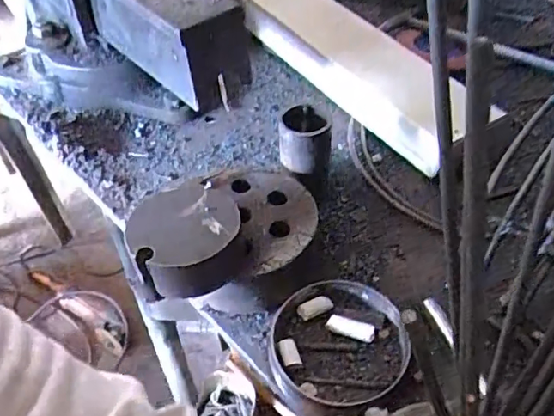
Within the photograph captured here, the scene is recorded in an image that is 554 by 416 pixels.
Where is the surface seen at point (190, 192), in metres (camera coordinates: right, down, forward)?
(-0.059, -0.010, 0.377)

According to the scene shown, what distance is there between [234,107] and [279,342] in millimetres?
279

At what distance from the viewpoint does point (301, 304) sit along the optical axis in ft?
1.289

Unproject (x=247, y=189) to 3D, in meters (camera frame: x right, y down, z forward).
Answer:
(-0.022, -0.014, 0.421)

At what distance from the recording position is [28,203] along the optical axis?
73.33 inches

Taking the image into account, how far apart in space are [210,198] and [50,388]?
0.535 ft

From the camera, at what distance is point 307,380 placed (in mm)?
366

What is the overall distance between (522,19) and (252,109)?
347 mm

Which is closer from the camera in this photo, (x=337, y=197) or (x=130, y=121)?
(x=337, y=197)

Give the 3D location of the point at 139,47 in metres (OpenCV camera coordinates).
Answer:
(-0.124, -0.145, 0.504)

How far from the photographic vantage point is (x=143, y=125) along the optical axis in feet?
1.780

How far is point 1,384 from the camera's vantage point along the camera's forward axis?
0.233 metres

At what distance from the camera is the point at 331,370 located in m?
0.369

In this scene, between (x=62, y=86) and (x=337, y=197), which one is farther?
(x=62, y=86)

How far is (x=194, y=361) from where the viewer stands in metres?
1.301

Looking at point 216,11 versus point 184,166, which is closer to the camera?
point 216,11

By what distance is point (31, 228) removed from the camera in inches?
64.51

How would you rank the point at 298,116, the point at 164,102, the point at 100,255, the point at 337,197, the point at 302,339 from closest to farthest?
the point at 302,339 < the point at 298,116 < the point at 337,197 < the point at 164,102 < the point at 100,255

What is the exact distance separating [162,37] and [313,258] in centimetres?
20.9

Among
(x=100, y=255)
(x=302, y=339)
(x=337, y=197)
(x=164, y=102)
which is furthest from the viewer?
(x=100, y=255)

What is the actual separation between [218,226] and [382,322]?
0.133 meters

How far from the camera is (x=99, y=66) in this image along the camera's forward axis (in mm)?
539

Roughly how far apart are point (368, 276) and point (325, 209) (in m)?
0.072
